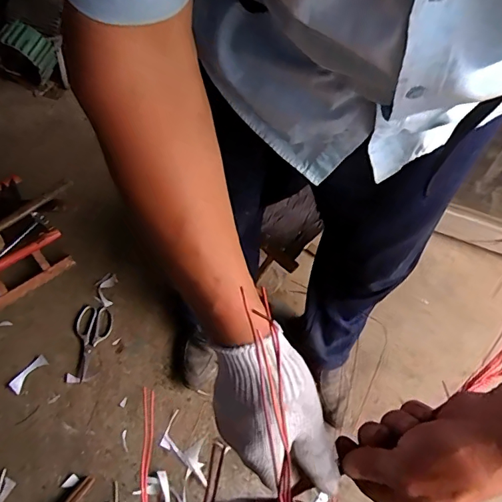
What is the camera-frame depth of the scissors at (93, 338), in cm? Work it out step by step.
Opposite edges: (85, 304), (81, 381)
Real span across the line of sight ≈ 20.5 cm
Span in the image = √((85 − 81)² + (381 − 304)²) = 77 px
Focal length ≈ 430 px
Distance = focal length × real span / span in the image = 430 × 20.5 / 77 = 114.5 cm
